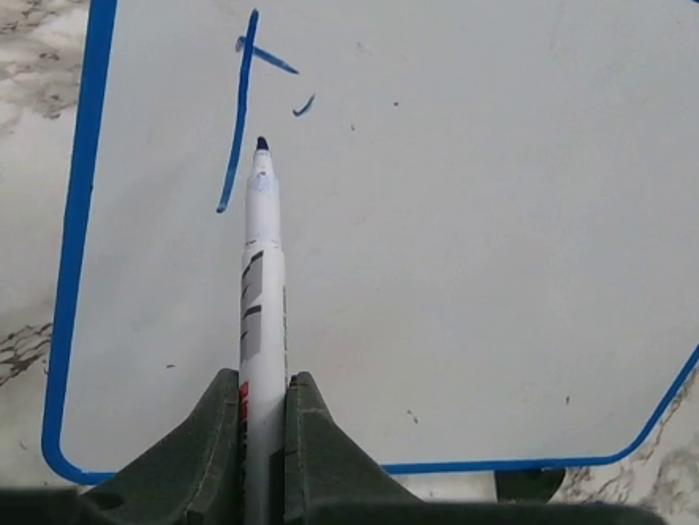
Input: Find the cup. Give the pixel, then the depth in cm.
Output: I can't see the cup here.
Input: Locate the marker with one point.
Output: (261, 239)
Input: Tell me how far into the scene the spot at (418, 388) sits, measured from the camera. Give it in cm. Roughly is fine.
Output: 25 cm.
Input: I'd like to know the distance between the spot at (361, 234) and the spot at (630, 120). Give it in cm. Roughly is fine.
Output: The distance is about 10 cm.
